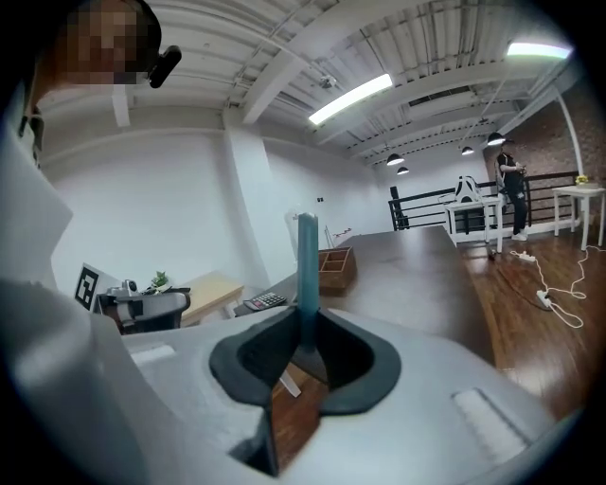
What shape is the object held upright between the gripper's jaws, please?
It is long, narrow and straight, like a stick.
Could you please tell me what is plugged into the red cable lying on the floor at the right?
The cable on the floor at the right is actually white, not red, and I can't tell what is plugged into it.
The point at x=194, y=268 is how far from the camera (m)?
1.44 m
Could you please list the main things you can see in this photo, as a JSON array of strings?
["gripper", "teal stick-like object", "dark table", "brown compartment box", "calculator", "light wooden table", "potted plant", "black-and-white marker", "people", "railing", "white tables", "chair", "white cable", "ceiling lights", "brick wall"]
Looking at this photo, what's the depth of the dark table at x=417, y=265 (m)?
0.50 m
